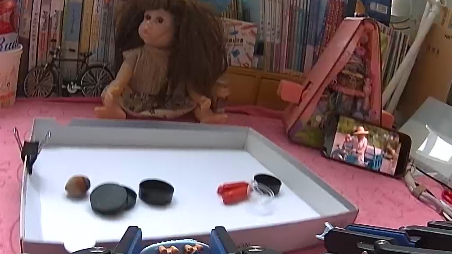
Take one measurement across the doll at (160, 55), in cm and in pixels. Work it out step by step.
True size ≈ 19.7 cm
Endpoints: (115, 53), (227, 58)
Apparent size = √((227 − 115)² + (58 − 53)²) = 112 px
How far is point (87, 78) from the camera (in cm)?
59.8
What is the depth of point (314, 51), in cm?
76.6
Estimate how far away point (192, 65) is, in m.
0.530
